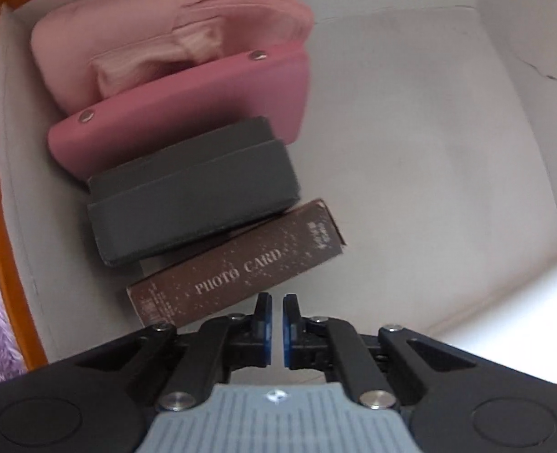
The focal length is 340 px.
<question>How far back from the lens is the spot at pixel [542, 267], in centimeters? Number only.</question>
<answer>16.3</answer>
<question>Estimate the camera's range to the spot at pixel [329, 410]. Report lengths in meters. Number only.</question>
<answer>0.054</answer>
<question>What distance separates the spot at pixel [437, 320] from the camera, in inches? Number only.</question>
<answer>6.4</answer>
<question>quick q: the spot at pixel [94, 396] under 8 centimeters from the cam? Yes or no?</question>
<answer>yes</answer>
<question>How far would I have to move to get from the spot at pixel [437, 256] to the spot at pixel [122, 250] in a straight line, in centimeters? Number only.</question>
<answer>15.0</answer>
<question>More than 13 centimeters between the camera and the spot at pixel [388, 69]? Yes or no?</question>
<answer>yes</answer>
